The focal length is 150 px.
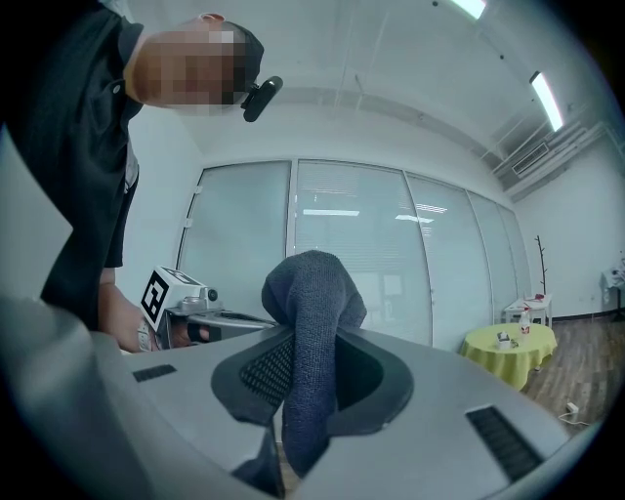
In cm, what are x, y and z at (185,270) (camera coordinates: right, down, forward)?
(-99.1, 15.6, 92.4)

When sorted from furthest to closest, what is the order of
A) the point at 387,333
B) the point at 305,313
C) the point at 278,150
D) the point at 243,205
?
the point at 278,150
the point at 243,205
the point at 387,333
the point at 305,313

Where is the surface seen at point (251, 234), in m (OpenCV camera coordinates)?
(-0.443, -0.107, 1.006)

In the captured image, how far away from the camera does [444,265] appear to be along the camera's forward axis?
3.328 ft

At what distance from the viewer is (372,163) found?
1.23 m

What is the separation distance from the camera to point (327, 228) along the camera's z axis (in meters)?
1.06

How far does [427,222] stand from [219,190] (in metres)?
1.85

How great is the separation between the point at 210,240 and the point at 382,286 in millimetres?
1306

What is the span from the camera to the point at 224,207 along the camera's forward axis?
1057 mm

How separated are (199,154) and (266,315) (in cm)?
159.6

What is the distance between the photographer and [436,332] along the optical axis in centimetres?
86.5

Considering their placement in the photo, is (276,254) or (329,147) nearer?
(276,254)

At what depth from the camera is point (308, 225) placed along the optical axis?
1.05m

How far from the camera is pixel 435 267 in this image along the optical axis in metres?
1.00

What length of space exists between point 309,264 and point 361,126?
2033 millimetres

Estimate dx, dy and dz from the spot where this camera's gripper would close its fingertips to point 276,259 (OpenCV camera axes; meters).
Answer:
(-0.238, 0.010, 0.862)

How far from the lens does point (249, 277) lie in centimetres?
93.3

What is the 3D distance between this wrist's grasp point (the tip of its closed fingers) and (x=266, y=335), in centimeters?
3.5

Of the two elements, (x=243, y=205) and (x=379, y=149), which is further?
(x=379, y=149)

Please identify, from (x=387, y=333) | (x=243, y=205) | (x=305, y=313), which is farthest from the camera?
(x=243, y=205)

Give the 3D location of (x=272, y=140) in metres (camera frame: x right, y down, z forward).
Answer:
(-0.405, -1.098, 1.251)

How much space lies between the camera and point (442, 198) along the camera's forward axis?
3.989 feet

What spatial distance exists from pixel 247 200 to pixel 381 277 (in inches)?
45.70

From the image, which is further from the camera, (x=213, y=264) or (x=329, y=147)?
(x=329, y=147)

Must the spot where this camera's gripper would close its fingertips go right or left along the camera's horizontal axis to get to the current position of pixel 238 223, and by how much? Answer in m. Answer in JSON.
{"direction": "left", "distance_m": 0.552}

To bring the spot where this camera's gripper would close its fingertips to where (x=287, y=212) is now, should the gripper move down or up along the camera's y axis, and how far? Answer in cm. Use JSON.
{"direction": "up", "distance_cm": 32.9}

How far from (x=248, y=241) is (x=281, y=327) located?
1008mm
